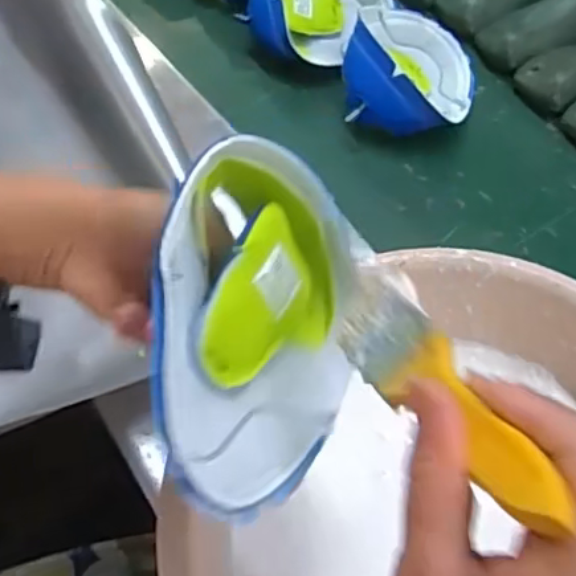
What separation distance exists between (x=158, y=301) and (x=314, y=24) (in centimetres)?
61.1

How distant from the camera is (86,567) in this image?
0.57m

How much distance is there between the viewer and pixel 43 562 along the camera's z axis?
1.833ft

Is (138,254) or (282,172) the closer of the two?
(282,172)

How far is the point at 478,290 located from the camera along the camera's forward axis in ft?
1.59

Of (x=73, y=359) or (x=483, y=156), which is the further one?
(x=483, y=156)

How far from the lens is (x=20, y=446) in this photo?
2.254ft

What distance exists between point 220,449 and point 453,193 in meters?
0.45

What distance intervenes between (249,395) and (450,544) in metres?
0.16

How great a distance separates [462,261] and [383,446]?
0.13 meters

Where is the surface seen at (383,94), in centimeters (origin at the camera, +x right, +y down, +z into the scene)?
(9.4, -19.0, 70.9)

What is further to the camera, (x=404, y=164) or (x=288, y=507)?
(x=404, y=164)

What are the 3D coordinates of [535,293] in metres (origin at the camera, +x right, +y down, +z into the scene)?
(0.162, 0.003, 0.469)

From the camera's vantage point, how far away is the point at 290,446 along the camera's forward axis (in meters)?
0.36

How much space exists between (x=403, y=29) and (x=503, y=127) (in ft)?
0.51

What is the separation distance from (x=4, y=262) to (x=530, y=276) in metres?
0.31

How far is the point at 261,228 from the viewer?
34.2 centimetres

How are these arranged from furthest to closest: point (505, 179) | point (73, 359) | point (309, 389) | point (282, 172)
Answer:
1. point (505, 179)
2. point (73, 359)
3. point (309, 389)
4. point (282, 172)

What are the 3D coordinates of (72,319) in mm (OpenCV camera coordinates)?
(-164, 23, 594)

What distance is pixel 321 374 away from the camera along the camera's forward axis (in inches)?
15.68

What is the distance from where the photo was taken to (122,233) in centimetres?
38.7

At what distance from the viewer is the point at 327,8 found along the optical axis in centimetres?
83.6

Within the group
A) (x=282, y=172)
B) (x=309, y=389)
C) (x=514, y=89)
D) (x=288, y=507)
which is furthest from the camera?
(x=514, y=89)
